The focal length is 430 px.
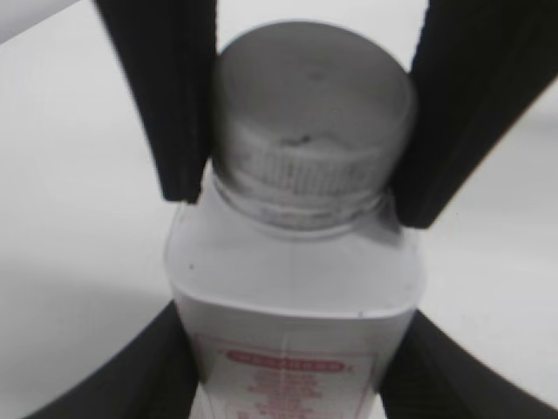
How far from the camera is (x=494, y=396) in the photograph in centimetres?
7.1

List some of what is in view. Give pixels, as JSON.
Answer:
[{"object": "cap", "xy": [314, 105]}]

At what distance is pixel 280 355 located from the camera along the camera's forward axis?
0.267ft

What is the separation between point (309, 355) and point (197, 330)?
23 mm

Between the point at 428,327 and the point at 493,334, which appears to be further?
the point at 493,334

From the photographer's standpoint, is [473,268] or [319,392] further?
[473,268]

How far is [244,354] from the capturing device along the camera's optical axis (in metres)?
0.08

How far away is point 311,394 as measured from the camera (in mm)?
90

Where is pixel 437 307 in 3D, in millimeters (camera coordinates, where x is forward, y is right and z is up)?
(177, 64, -45)

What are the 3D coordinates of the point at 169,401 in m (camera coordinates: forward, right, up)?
(0.089, -0.023, -0.042)

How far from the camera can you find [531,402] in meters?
0.07

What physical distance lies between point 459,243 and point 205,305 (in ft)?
0.52

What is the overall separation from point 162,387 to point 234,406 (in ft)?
0.07

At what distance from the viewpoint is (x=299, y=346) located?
79 millimetres

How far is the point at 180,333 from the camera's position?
0.10 metres

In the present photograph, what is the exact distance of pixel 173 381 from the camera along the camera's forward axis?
91 millimetres
